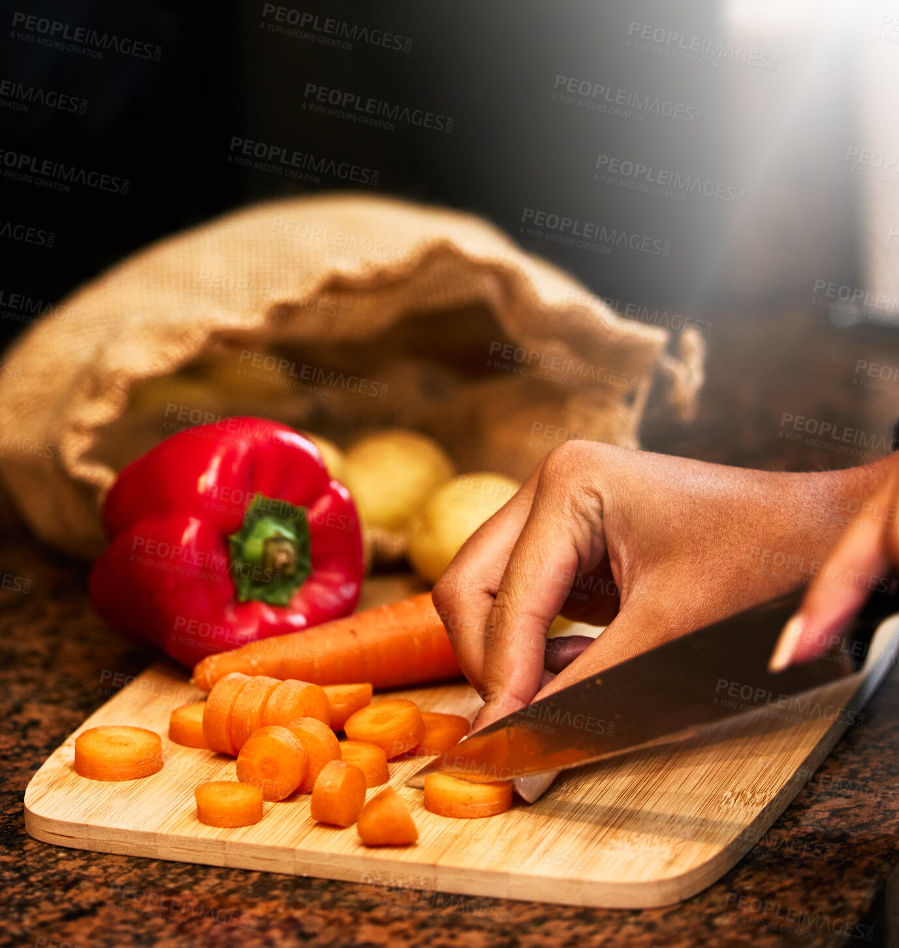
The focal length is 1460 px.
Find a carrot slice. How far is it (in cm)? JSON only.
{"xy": [465, 796], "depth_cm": 39.1}
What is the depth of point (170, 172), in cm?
71.8
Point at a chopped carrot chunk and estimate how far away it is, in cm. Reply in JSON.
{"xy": [117, 753], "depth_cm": 41.4}
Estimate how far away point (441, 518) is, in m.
0.56
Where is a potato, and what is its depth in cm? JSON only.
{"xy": [394, 476], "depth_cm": 59.2}
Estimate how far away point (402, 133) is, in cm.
76.9
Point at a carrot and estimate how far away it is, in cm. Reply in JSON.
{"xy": [349, 649], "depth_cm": 48.0}
